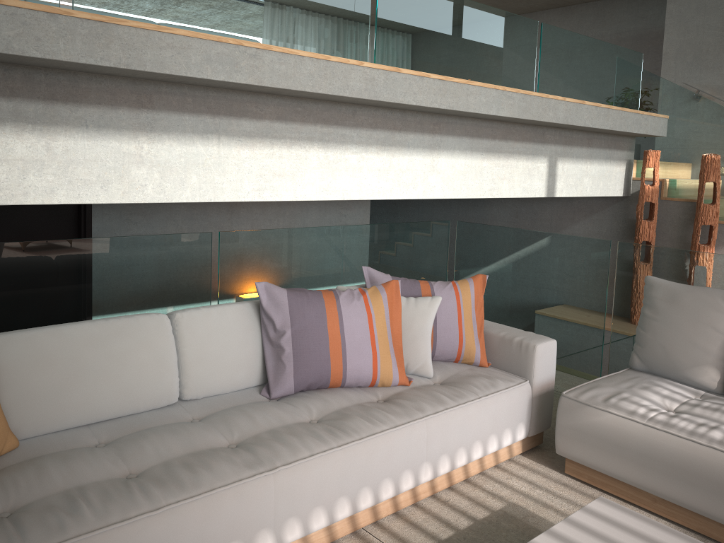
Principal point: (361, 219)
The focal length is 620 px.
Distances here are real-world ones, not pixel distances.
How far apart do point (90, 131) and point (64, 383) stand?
109 centimetres

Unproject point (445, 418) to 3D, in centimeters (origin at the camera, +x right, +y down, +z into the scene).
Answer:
(35, 85, 265)

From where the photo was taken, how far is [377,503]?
7.98ft

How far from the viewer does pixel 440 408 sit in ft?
8.75

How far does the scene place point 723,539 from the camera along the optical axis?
2.42 metres

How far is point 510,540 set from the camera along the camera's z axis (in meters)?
2.41

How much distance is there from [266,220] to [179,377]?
2800 millimetres

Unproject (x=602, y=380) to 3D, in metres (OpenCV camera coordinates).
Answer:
(1.19, 0.80, 3.09)

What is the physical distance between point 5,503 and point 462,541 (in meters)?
1.59

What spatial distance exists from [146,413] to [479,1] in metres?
10.00

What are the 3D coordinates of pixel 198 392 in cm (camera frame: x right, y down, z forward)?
(-70, 74, 266)

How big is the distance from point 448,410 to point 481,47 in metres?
2.62

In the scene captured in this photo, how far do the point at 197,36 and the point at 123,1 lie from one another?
352mm

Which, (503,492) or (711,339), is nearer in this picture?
(503,492)

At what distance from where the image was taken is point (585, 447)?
2808 mm

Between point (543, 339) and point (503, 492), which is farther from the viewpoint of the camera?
point (543, 339)

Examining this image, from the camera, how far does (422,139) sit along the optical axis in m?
4.13

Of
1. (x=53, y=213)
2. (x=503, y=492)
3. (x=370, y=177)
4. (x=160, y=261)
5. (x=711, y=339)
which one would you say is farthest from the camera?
(x=53, y=213)

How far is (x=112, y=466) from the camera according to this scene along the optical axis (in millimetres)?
2069

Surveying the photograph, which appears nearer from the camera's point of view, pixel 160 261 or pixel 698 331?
pixel 698 331

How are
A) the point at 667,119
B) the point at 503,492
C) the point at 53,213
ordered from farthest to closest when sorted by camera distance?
the point at 667,119 → the point at 53,213 → the point at 503,492

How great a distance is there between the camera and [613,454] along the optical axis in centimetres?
271

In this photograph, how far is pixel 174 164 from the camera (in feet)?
9.91
